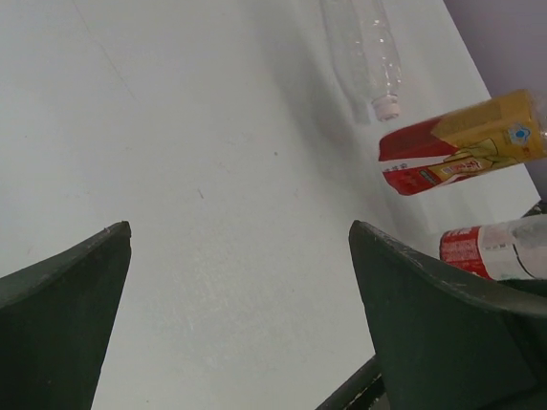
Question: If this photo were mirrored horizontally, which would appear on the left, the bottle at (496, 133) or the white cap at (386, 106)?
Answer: the bottle

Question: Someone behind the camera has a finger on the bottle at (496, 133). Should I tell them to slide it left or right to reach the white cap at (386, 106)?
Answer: left

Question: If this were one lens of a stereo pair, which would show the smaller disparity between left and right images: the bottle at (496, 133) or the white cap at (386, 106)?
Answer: the white cap

